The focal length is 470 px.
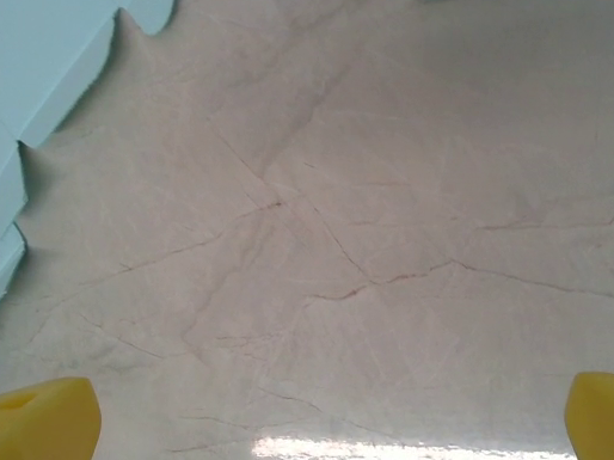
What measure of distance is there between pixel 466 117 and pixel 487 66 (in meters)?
0.022

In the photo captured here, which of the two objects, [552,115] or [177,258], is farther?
[177,258]

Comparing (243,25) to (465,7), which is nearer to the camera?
(465,7)

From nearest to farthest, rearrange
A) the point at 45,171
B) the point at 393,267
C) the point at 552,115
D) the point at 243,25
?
the point at 552,115, the point at 393,267, the point at 243,25, the point at 45,171

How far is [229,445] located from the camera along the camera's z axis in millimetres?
237

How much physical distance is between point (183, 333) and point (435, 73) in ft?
0.576

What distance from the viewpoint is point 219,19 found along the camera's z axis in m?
0.231

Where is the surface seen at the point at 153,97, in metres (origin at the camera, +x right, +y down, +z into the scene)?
(-0.081, -0.070, 0.248)

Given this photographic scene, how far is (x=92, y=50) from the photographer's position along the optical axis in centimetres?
26.3

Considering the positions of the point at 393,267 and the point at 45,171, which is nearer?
the point at 393,267

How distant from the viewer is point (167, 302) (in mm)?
249

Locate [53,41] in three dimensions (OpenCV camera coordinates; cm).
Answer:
(-14.8, -11.0, 27.4)

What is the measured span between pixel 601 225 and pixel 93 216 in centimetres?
24.9

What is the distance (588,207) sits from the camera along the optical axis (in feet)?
0.567

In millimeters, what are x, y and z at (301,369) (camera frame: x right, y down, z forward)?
(-2, 65, 221)

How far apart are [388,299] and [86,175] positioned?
18.3 centimetres

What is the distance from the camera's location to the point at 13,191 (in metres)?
0.290

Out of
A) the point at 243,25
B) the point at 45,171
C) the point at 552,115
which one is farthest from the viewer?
the point at 45,171

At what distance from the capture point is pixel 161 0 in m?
0.244

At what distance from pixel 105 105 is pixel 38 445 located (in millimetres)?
220

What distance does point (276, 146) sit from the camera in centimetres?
22.2

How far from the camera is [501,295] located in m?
0.186

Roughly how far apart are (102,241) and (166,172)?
0.058 metres
